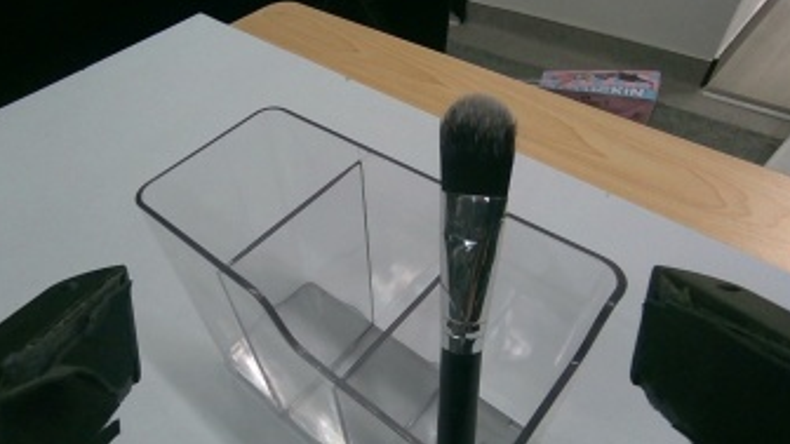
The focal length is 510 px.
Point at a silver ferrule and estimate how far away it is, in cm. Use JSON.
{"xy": [469, 212], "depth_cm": 13.3}
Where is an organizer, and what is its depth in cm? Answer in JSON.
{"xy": [297, 219], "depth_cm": 15.4}
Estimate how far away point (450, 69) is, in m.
0.41
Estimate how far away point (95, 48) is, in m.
0.90
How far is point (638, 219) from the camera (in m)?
0.26
